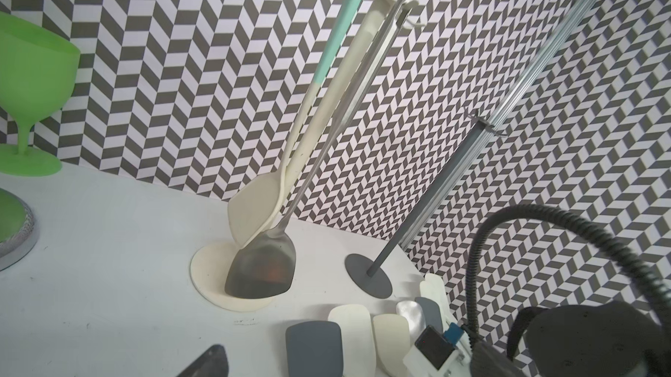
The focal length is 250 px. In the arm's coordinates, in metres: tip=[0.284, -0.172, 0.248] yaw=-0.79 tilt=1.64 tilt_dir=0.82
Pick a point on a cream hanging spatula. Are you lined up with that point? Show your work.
Cream hanging spatula: at (252, 212)
Going straight down, the gripper lands: below the picture
Error right in the picture ≈ -0.068 m
Error up in the picture ≈ 0.237 m
Picture right, in the arm's axes = (cos(yaw), sin(yaw)) = (cos(-0.79), sin(-0.79)) = (0.704, -0.710)
Picture up, in the arm's axes = (-sin(yaw), cos(yaw)) = (0.710, 0.704)
Move = error right * picture right + error up * picture up = -0.068 * (0.704, -0.710) + 0.237 * (0.710, 0.704) = (0.120, 0.215) m
New position = tip + move = (0.284, -0.172) + (0.120, 0.215) = (0.404, 0.043) m
Distance to move = sqrt(0.120^2 + 0.215^2) = 0.246 m
Lined up (within 0.02 m)? 0.246 >= 0.02, so no
